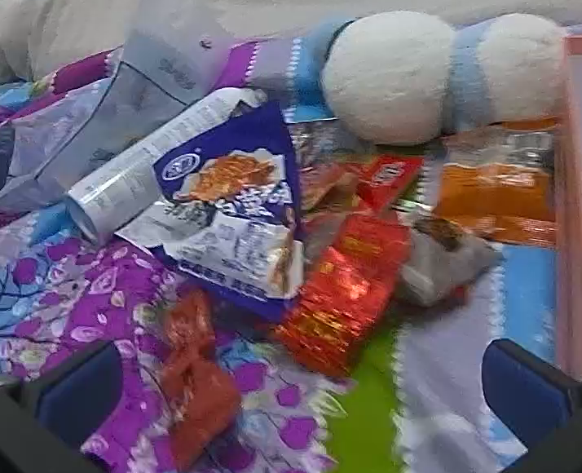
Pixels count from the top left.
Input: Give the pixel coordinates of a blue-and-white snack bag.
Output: column 233, row 208
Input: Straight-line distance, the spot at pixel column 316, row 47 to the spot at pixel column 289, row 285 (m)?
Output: approximately 0.272 meters
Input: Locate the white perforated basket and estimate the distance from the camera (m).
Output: no white perforated basket in this image
